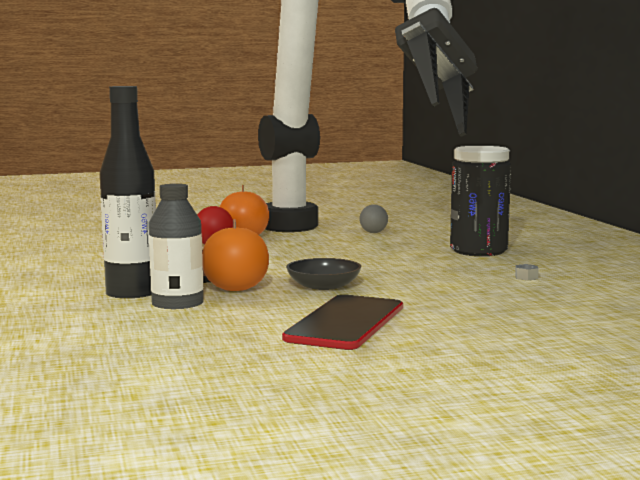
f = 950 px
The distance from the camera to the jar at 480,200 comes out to 1.23 m.
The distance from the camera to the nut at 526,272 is 1.12 m.
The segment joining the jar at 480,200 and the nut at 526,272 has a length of 0.15 m.
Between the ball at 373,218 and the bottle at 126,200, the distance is 0.46 m.
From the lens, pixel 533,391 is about 0.76 m away.
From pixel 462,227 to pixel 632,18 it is 0.43 m.
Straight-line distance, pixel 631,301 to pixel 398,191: 0.82 m.
